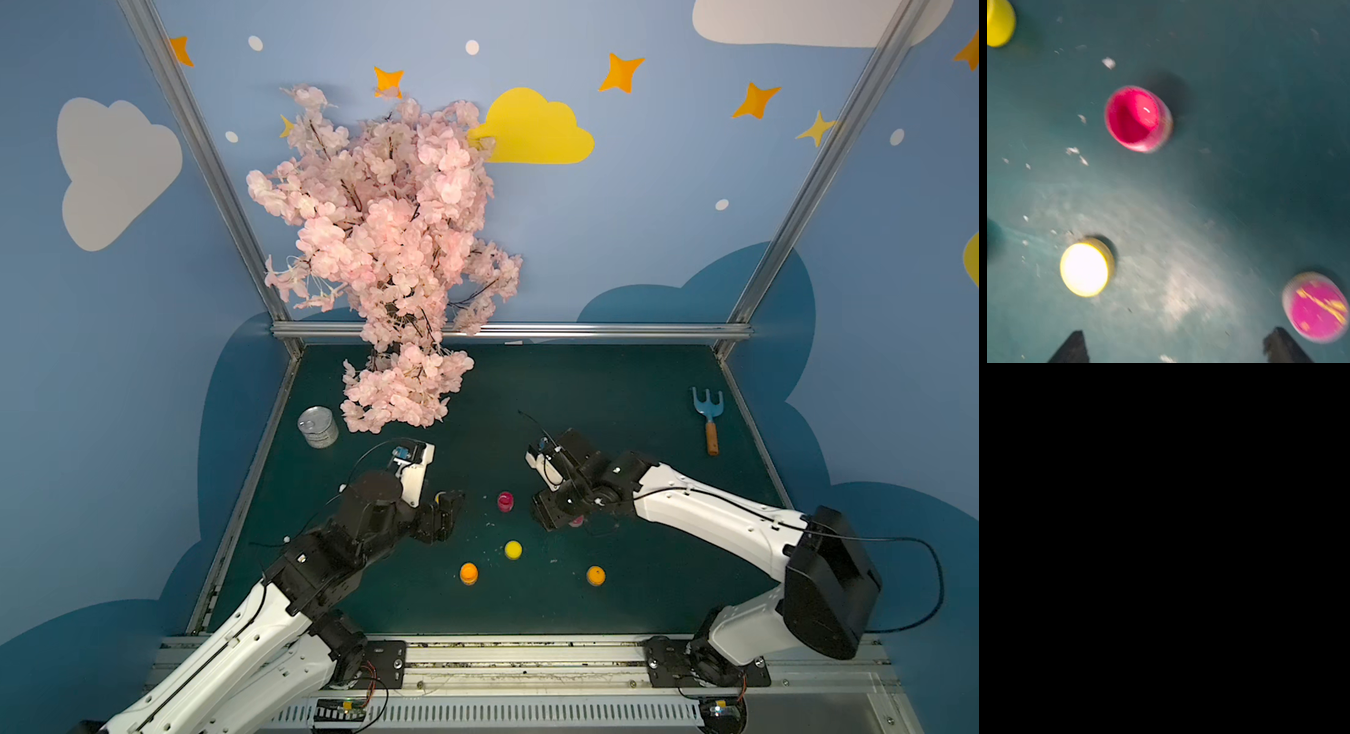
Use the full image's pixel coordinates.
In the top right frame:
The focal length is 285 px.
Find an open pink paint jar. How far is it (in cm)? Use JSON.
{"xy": [1138, 118], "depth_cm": 17.0}
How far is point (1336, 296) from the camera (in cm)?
16.3
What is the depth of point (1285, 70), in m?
0.170
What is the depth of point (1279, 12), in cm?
16.9
